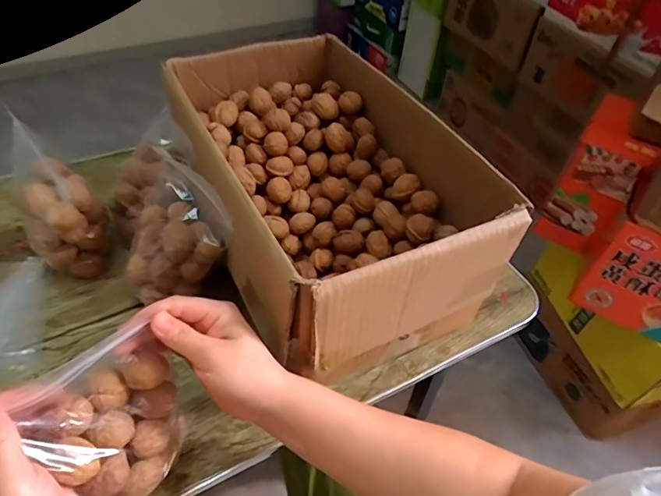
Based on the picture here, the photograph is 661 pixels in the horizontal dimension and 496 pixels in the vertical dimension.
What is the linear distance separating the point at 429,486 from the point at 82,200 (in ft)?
1.50

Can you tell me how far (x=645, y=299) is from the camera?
2.858 feet

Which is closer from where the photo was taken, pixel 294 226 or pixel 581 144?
pixel 294 226

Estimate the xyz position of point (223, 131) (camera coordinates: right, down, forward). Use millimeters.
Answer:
(-138, -150, 604)

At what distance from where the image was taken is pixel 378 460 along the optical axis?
0.37m

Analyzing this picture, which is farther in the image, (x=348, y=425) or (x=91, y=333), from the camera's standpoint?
(x=91, y=333)

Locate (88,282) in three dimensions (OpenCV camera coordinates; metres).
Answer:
(-0.298, 0.043, 0.577)

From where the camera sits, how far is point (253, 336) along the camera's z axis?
1.239 feet

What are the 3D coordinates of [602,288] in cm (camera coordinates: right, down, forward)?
(53.0, 8.0, 91.3)

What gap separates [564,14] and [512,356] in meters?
1.19

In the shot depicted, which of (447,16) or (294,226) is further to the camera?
(447,16)

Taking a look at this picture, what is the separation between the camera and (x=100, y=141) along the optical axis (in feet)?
6.13

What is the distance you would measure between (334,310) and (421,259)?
0.08m

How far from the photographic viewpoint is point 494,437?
3.921ft

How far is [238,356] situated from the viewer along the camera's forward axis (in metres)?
0.35

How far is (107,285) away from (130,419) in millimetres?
250

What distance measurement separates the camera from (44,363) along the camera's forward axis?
498 mm

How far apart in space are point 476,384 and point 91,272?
1022 millimetres

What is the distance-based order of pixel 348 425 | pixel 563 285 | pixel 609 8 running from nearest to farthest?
pixel 348 425 < pixel 563 285 < pixel 609 8

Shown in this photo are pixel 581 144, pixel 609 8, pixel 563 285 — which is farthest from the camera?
pixel 609 8

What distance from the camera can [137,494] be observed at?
0.38 metres

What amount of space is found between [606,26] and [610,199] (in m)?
0.92

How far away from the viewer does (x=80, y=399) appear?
0.35 meters
